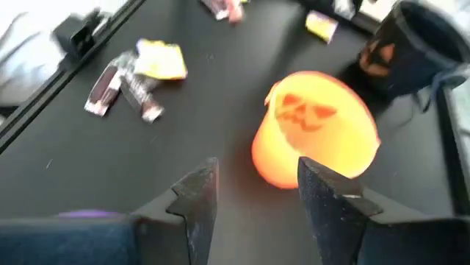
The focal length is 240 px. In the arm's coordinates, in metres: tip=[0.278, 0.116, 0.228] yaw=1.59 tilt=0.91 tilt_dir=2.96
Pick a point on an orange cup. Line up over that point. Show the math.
Orange cup: pixel (317, 126)
Going straight down, the gripper lands at: (197, 234)
Offset right in the image: about 0.178 m
Offset up in the image: about 0.163 m
Image right, in the arm's axes = (cos(yaw), sin(yaw)) = (cos(1.59), sin(1.59)) = (-0.019, 1.000)
Image up, in the arm's axes = (-sin(yaw), cos(yaw)) = (-1.000, -0.019)
Move = offset right * image right + offset up * image up = 0.178 * (-0.019, 1.000) + 0.163 * (-1.000, -0.019) = (-0.166, 0.175) m
Goal = tip + move = (0.278, 0.116) + (-0.166, 0.175) = (0.112, 0.291) m
Length of the move = sqrt((-0.166)^2 + 0.175^2) = 0.241 m
Lined up before moving (within 0.02 m)? 0.241 >= 0.02, so no
